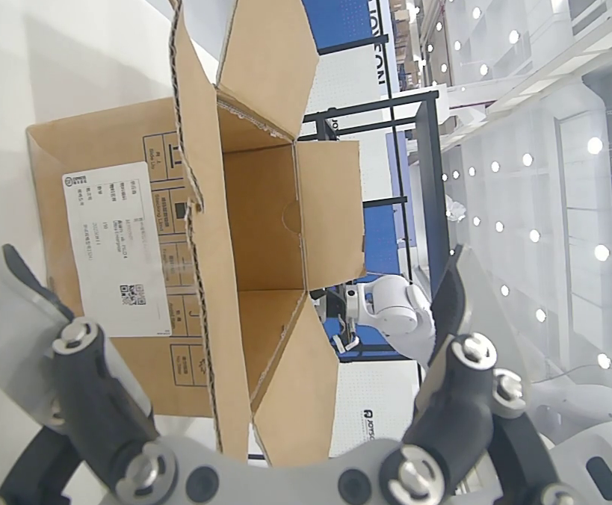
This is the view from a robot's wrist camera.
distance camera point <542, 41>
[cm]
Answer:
399.5 cm or so.
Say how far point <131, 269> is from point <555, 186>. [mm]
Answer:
My estimate is 5725 mm.
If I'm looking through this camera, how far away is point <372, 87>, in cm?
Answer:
About 310.0 cm from the camera.
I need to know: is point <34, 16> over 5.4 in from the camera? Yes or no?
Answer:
yes
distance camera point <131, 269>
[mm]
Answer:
Maybe 258 mm.
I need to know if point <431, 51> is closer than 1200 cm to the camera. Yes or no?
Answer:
yes
